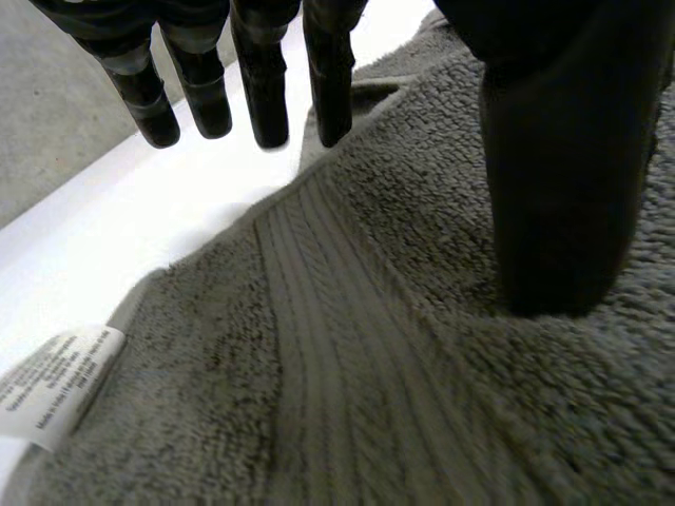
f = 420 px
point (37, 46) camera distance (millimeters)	431
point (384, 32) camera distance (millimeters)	364
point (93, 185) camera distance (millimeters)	420
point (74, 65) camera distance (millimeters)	456
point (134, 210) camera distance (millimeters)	325
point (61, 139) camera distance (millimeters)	461
